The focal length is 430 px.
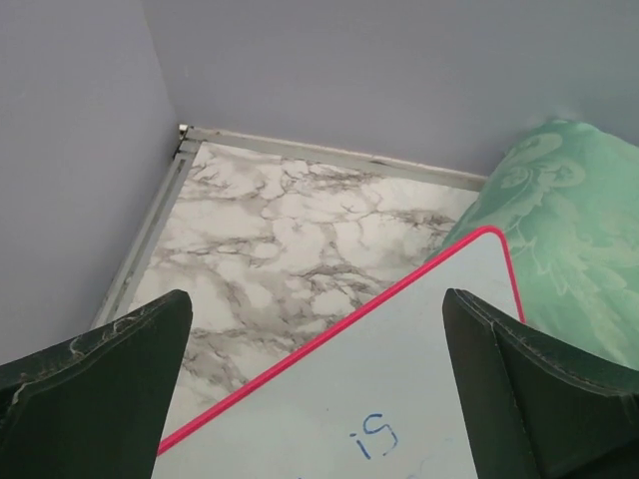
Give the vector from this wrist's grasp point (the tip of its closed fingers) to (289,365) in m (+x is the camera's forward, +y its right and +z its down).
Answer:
(0.162, -0.022, 0.070)

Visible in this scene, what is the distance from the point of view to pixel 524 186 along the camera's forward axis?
50.1 centimetres

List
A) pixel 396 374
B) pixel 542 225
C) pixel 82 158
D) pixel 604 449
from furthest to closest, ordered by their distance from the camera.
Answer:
pixel 82 158, pixel 542 225, pixel 396 374, pixel 604 449

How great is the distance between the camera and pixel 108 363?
0.313 ft

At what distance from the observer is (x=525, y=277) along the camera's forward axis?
43.3 cm

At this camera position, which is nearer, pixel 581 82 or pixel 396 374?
pixel 396 374

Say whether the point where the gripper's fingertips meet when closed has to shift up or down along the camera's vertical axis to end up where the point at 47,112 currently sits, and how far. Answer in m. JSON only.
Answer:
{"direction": "up", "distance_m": 0.152}

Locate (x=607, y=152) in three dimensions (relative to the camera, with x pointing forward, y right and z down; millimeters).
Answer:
(502, 349, -106)

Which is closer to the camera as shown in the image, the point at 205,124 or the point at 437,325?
the point at 437,325

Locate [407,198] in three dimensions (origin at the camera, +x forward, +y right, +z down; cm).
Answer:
(70.4, 14.6, -6.8)

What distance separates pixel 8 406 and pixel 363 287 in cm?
55.8

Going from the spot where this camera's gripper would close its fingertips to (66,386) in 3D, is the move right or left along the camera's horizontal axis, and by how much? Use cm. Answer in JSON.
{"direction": "left", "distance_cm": 4.7}

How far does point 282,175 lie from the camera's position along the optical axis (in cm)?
71.1

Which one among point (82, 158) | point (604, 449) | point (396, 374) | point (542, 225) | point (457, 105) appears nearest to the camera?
point (604, 449)

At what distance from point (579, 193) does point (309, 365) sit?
360 mm

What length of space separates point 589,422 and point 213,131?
76.6 centimetres

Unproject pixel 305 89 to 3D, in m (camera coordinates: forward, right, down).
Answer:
(0.662, -0.021, -0.229)

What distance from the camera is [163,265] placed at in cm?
61.5

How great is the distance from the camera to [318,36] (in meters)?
0.583

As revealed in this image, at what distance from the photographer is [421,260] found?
2.106 ft

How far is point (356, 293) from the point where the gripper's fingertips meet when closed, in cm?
46.5

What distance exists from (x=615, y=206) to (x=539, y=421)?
18.27 inches

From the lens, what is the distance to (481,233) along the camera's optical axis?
0.374m

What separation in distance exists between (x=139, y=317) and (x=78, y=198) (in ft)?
1.599

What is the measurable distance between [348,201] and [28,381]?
632 millimetres

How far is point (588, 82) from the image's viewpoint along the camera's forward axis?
0.553m

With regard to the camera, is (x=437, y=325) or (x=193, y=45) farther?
(x=193, y=45)
